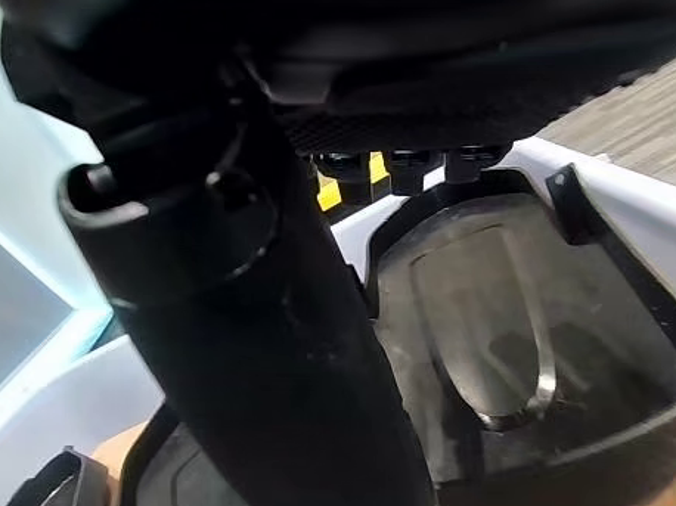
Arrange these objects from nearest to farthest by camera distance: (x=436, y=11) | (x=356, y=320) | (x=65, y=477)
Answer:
(x=436, y=11) < (x=356, y=320) < (x=65, y=477)

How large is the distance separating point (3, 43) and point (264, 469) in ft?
0.215

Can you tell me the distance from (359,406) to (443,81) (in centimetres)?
4.8

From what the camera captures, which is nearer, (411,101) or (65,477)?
(411,101)

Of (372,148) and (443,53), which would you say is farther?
(372,148)

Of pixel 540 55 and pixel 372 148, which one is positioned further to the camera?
pixel 372 148

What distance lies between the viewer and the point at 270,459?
0.069 meters

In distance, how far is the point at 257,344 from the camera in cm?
6.2

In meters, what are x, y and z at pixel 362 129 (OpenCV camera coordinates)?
(0.004, -0.018, 0.067)

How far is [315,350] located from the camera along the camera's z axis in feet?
0.214

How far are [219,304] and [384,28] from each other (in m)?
0.038

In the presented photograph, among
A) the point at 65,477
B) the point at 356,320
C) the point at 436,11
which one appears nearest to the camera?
the point at 436,11

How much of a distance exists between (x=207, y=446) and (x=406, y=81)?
6.0cm

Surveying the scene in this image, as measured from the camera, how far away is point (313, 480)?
72mm

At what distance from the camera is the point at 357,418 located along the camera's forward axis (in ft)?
0.230

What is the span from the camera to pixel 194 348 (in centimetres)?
6.1

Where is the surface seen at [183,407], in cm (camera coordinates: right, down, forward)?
(-2.3, 2.3, 6.6)

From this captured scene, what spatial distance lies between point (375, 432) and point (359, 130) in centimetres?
4.8

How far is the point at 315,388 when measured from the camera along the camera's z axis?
0.219 feet

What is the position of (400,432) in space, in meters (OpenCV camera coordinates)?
(0.011, 0.032, 0.076)

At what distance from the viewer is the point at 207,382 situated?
2.50 inches

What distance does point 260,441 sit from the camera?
68 millimetres

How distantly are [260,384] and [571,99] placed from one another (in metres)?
0.059
